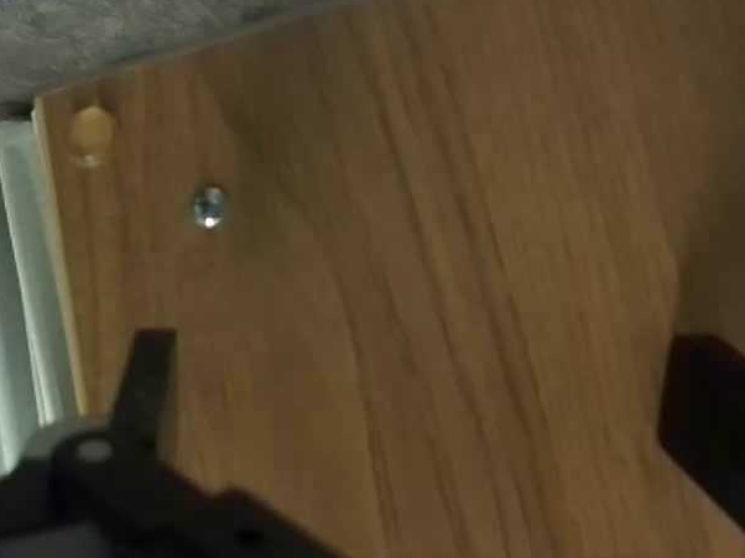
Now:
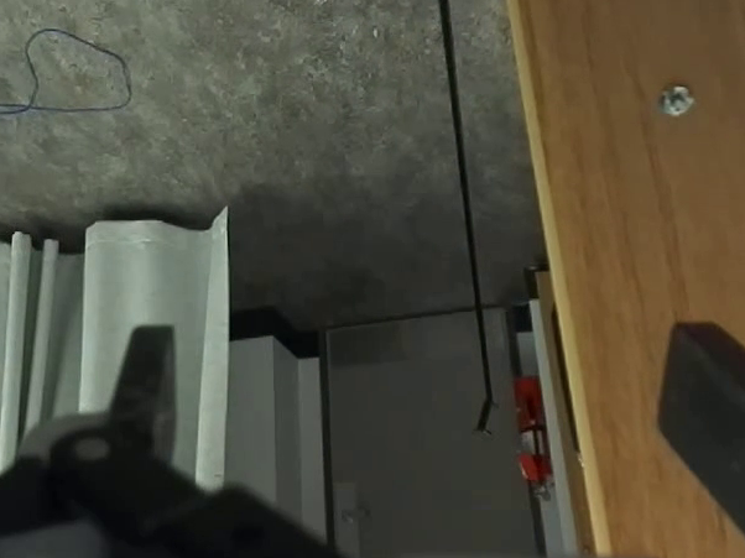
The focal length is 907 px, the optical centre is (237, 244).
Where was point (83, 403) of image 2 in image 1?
hidden
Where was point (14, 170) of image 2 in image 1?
[12, 53]
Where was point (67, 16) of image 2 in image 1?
out of view
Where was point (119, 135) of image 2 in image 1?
out of view
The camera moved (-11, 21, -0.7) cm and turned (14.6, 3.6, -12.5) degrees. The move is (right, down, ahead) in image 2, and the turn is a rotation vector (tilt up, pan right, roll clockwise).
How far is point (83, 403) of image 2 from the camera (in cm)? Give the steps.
Same point in image 1: hidden, so can't triangulate
Depth ≈ 284.7 cm
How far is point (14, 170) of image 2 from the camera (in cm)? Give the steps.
Same point in image 1: (12, 53)
Lens distortion: small
Corrected for the turn = (12, 53) rotated by (-14.6, -3.6, 12.5) degrees = (-21, 234)
Disparity in y = 234 - 170 = 64 px
Pixels from centre = 234 - 244 = -10 px
Depth = (focal length · move down - pixels from centre · move ahead) / disparity = (907 · 21 - (-10) · (-0.7)) / 64 = (19047 - 7) / 64 = 19040 / 64 = 297.5 cm
